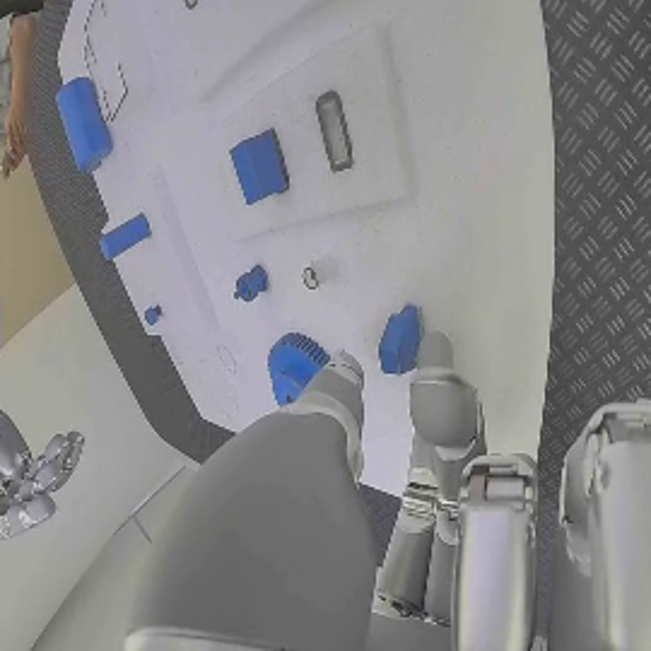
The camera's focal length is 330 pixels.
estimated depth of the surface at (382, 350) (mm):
137
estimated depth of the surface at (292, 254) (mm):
178
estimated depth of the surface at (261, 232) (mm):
183
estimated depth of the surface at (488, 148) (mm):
98
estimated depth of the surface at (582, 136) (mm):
81
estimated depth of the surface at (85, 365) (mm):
1267
